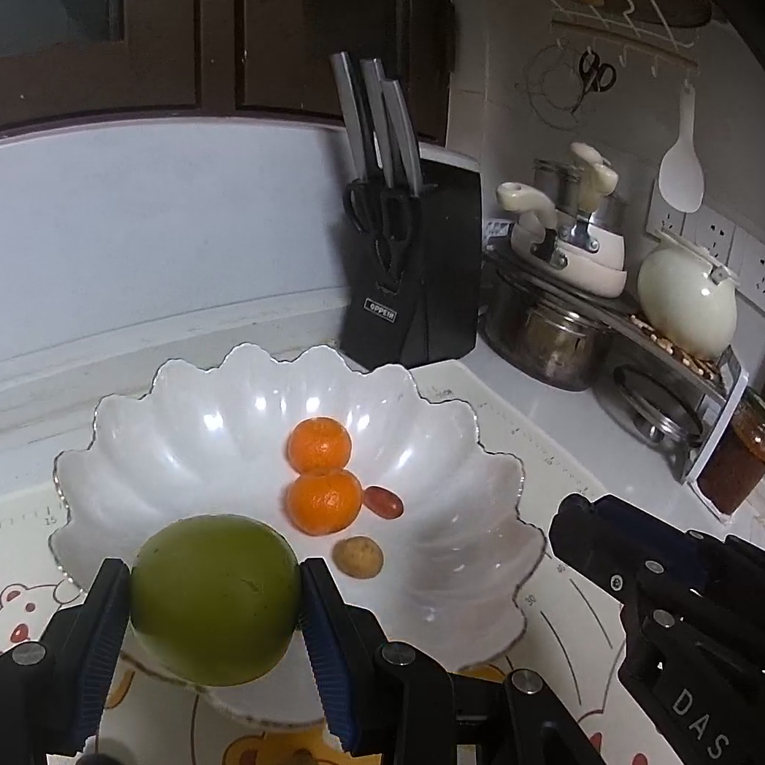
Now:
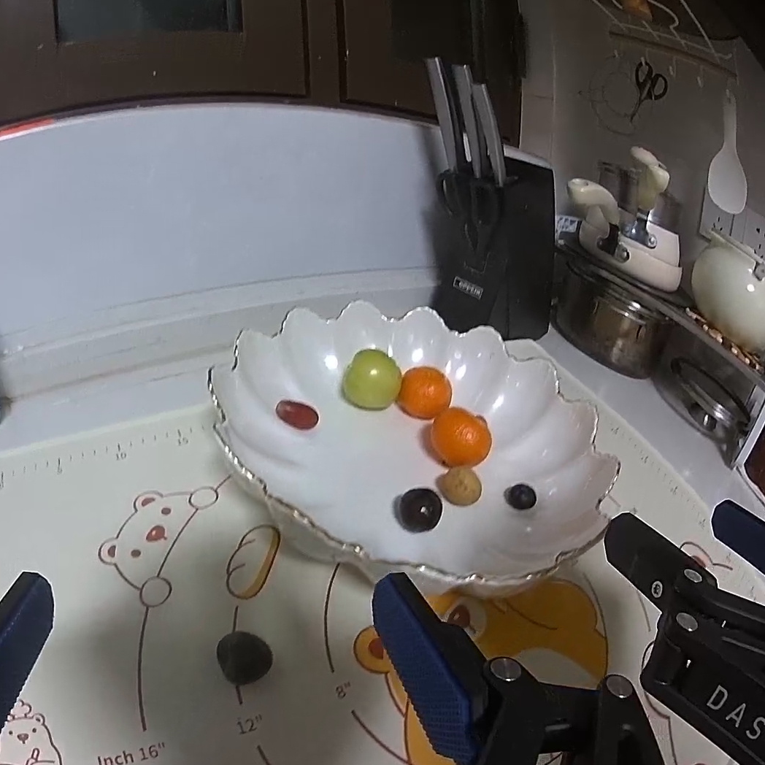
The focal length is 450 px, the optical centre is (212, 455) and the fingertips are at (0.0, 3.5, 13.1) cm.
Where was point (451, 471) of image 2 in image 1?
[350, 539]
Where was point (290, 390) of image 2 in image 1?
[163, 459]
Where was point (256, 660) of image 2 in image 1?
out of view
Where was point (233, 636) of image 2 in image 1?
[89, 758]
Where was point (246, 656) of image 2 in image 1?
out of view
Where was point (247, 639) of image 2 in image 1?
[104, 761]
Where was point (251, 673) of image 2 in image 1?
out of view
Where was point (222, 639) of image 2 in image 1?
[79, 759]
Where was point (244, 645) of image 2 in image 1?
out of view
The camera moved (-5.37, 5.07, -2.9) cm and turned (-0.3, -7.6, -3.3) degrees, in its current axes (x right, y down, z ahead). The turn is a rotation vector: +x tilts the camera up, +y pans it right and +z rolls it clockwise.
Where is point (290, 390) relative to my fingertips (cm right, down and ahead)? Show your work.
Match in image 1: (163, 459)
Lens distortion: small
Corrected for the turn = (163, 459) rotated by (0.3, 7.6, 3.3) degrees = (223, 456)
Parallax in x = 223 - 290 = -67 px
Pixels from centre = 223 - 212 = 11 px
Depth = (focal length * move right - pixels from centre * move ahead) / parallax = (450 * (-5.37) - 11 * (-2.9)) / (-67) = (-2416.5 - (-31.9)) / (-67) = -2384.6 / (-67) = 35.6 cm
Right of the camera ~ 6.4 cm
Down from the camera ~ -5.2 cm
From the fingertips = (right, down, depth) - fingertips = (6.4, -5.2, 35.6) - (0.0, 3.5, 13.1) = (6.4, -8.7, 22.5) cm
Between the fingers? no
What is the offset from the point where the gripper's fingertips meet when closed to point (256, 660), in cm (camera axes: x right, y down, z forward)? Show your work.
Match in image 1: out of view, so can't triangulate
Estimated depth ~ 19.6 cm
Right of the camera ~ 2.1 cm
Down from the camera ~ 9.7 cm
From the fingertips = (right, down, depth) - fingertips = (2.1, 9.7, 19.6) - (0.0, 3.5, 13.1) = (2.1, 6.2, 6.5) cm
Between the fingers? no
